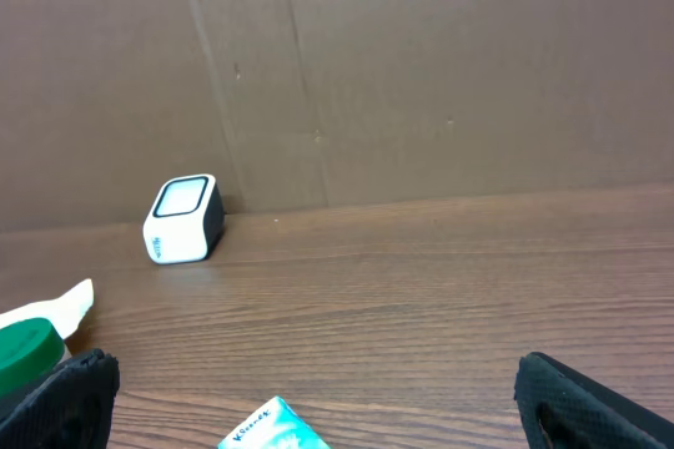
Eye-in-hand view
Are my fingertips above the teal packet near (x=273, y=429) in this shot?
yes
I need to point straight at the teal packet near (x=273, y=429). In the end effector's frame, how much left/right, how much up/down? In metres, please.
left 0.034 / down 0.162
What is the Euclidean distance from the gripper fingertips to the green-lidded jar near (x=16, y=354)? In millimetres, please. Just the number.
312
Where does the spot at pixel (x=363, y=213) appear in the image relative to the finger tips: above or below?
above
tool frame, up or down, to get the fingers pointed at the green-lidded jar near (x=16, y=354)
down
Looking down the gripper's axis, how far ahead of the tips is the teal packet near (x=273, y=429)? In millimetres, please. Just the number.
112
